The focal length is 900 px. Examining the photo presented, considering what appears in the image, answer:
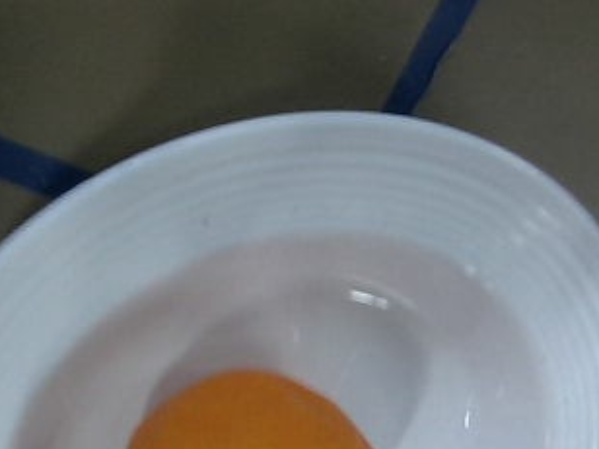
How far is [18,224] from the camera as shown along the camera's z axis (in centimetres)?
25.3

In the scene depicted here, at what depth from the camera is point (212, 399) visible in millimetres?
245

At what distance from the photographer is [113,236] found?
0.231 meters

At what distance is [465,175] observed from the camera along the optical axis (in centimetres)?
26.0

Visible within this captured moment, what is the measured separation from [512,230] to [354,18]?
0.078 metres

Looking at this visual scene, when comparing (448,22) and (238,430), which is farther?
(448,22)

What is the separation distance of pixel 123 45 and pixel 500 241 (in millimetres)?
124

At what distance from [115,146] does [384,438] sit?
0.450ft

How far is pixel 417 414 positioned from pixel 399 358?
25 millimetres

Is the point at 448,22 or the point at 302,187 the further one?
the point at 448,22

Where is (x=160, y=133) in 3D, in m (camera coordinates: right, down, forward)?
(-0.040, -0.026, 0.259)

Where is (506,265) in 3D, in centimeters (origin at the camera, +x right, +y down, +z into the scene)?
(6.3, 1.3, 27.8)

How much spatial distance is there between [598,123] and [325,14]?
0.103 meters

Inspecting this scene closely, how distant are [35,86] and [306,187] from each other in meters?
0.079

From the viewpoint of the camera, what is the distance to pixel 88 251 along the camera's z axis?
22.9 centimetres

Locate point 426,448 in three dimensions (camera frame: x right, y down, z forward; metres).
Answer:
(0.045, 0.079, 0.316)

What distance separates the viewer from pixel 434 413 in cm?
31.2

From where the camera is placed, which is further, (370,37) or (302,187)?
(370,37)

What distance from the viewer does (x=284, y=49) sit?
26.4cm

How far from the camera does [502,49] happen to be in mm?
285

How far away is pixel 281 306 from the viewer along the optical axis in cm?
27.5
